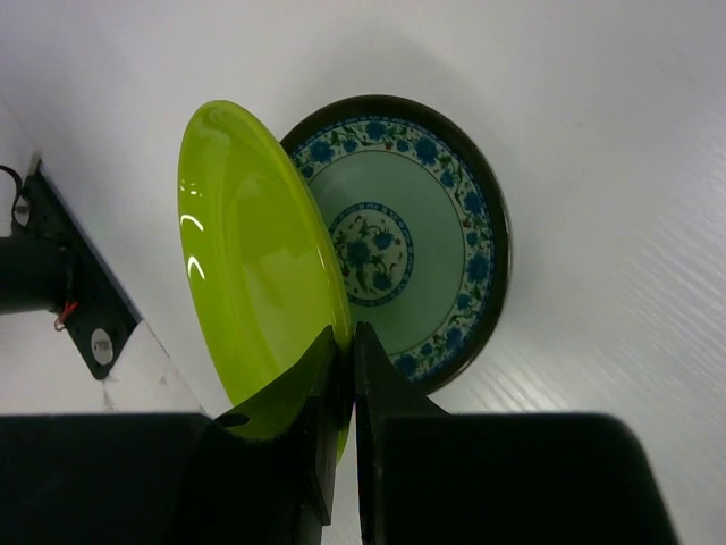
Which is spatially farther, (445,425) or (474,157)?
(474,157)

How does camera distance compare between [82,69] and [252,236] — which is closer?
[252,236]

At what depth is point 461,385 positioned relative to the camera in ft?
0.686

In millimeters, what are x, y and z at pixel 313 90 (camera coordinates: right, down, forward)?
(-28, -100, 242)

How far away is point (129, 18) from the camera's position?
12.86 inches

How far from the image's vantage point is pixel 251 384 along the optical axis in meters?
0.222

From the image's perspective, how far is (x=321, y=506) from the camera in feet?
0.225

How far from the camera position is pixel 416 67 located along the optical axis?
210mm

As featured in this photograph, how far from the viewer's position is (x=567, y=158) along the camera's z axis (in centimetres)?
18.0

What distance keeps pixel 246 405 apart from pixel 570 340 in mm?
146

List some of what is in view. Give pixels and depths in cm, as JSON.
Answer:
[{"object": "teal-blue patterned plate", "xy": [421, 234], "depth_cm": 21.4}, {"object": "lime green plate", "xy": [252, 262], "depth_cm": 21.5}]

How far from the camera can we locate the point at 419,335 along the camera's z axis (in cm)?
21.7

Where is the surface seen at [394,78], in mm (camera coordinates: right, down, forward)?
(14, -95, 216)

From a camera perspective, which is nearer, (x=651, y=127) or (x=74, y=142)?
(x=651, y=127)

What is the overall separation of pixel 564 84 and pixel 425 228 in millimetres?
82

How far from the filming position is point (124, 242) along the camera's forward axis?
34.3 cm

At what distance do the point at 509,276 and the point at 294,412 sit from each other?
0.137 m

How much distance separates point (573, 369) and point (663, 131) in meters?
0.097
